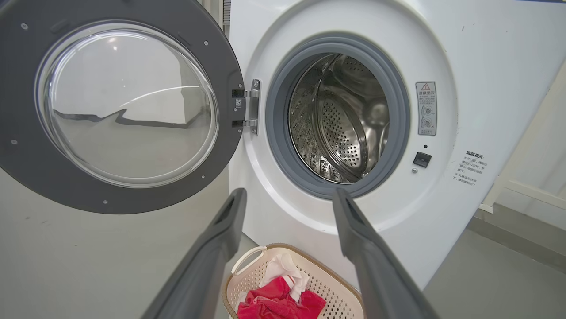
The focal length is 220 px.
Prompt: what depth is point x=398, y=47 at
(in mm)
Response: Its depth is about 337 mm.

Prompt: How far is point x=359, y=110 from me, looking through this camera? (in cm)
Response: Roughly 77 cm.

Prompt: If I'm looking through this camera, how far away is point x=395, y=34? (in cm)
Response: Approximately 33 cm.

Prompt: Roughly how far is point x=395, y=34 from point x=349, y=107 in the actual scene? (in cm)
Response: That's roughly 46 cm.

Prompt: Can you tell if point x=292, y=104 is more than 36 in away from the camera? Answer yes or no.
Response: no

